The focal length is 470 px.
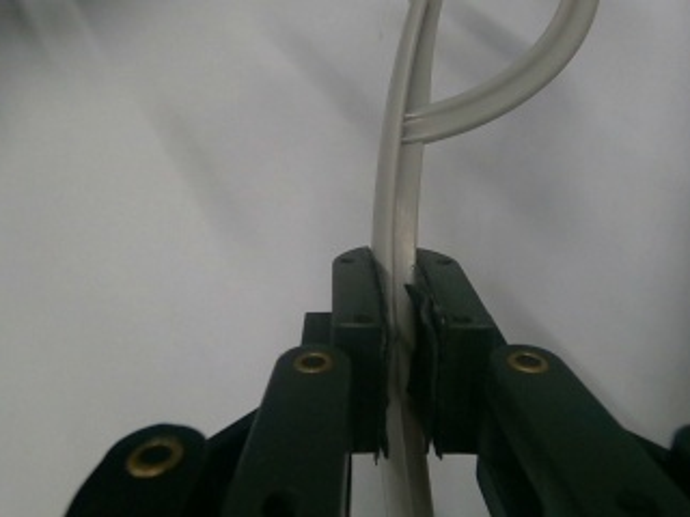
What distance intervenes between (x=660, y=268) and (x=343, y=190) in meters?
0.101

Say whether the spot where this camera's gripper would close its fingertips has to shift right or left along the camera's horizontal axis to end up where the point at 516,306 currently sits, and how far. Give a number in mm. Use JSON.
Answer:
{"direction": "right", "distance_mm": 39}

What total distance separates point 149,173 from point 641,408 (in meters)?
0.191

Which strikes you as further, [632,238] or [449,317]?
[632,238]

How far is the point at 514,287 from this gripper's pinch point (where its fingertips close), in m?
0.047

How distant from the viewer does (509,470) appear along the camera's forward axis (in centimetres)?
6.7

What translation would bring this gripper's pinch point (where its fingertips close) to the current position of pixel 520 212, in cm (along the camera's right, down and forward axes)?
(4.5, -2.1, 3.5)

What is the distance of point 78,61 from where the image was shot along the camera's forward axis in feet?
0.820

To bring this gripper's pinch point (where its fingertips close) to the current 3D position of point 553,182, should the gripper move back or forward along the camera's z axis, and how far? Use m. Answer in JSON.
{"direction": "forward", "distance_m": 0.037}

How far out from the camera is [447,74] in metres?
0.180

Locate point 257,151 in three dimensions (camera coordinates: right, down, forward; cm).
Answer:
(-3.5, -4.3, 18.7)

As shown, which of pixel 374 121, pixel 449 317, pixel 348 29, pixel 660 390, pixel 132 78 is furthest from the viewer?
pixel 132 78

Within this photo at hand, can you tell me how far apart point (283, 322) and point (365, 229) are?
0.041 meters

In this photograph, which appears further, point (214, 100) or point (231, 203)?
point (214, 100)

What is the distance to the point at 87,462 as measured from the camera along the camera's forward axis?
0.150m

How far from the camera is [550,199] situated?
14.6cm

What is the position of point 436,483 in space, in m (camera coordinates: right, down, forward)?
(0.022, 0.054, 0.111)

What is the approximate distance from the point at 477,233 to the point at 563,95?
6.2 cm

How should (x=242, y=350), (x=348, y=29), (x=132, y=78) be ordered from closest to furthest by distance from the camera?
1. (x=242, y=350)
2. (x=348, y=29)
3. (x=132, y=78)

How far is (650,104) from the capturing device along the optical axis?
152 mm

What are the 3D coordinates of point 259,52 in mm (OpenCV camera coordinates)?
(-39, -94, 214)

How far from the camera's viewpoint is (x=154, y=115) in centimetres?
21.4

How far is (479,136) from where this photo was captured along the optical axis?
0.537 feet

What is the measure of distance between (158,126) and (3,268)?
0.289 ft

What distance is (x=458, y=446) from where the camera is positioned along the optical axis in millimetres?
81

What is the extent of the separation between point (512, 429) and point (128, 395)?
0.134 metres
